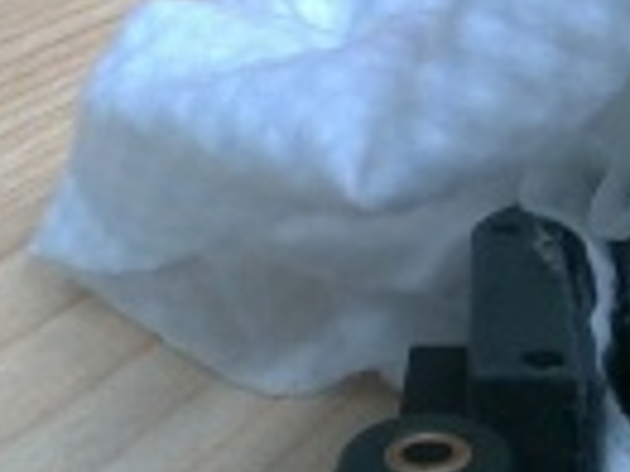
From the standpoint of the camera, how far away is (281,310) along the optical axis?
9.9 centimetres

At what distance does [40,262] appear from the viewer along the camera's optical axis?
0.395 feet

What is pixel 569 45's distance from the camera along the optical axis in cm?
7.1

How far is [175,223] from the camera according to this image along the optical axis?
3.67 inches

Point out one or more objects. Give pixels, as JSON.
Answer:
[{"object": "wet wipe", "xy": [430, 137]}]

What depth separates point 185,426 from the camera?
0.109 m

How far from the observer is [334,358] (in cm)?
10.3

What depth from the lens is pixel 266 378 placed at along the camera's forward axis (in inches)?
4.26

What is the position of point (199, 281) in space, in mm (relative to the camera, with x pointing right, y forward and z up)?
(-10, 103, -4)

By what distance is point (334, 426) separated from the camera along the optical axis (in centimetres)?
10.5

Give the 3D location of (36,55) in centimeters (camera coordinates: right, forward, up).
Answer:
(-3.3, 13.6, 2.2)
